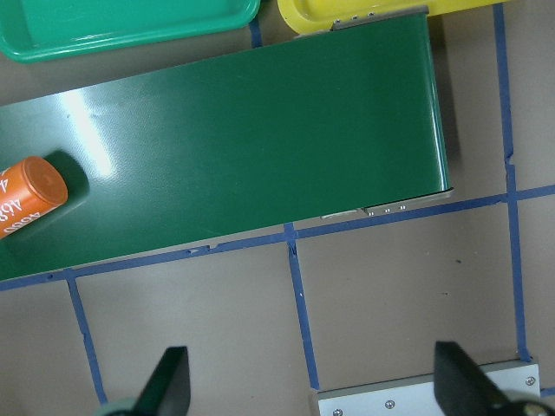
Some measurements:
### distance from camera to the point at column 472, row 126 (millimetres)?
409 millimetres

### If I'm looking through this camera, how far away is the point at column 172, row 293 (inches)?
17.4 inches

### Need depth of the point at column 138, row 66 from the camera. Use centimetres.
40.1 centimetres

